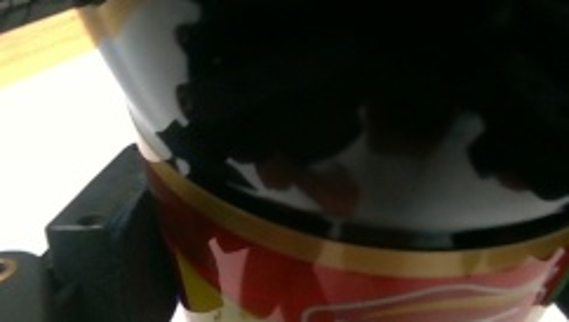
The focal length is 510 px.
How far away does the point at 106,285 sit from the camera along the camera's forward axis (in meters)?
0.074

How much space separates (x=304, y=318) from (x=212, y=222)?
14 mm

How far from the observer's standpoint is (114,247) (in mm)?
73

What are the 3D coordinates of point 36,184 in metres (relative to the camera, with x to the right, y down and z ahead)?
(-0.111, 0.011, 0.239)

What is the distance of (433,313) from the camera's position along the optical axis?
0.169ft

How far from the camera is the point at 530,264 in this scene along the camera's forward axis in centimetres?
5.4

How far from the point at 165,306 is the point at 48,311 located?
24 mm

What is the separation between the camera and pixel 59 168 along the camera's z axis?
0.248 metres

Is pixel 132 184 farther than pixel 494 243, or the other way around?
pixel 132 184

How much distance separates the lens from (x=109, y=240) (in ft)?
0.239

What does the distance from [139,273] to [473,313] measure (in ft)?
0.165

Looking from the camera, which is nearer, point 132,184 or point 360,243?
point 360,243

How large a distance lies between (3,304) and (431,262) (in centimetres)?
5.3

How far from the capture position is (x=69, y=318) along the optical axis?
0.072 m

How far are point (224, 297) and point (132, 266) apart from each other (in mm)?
23

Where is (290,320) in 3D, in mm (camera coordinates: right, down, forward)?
(1, 18, 56)

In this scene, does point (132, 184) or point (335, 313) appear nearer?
point (335, 313)

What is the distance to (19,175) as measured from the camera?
244 mm

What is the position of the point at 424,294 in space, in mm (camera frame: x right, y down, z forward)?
(14, 14, 50)

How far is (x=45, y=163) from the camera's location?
0.249 meters
